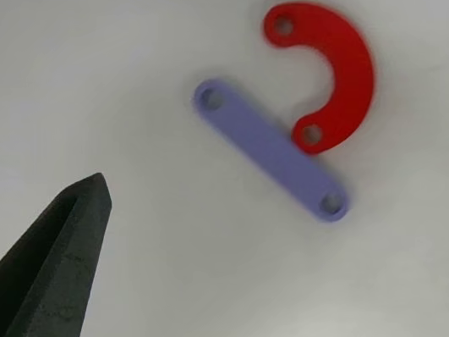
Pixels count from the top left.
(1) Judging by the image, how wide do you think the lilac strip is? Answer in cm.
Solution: 1.9 cm.
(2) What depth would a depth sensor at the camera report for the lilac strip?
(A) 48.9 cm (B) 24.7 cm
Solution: (B) 24.7 cm
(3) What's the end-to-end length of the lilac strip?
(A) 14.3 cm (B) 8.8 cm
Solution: (B) 8.8 cm
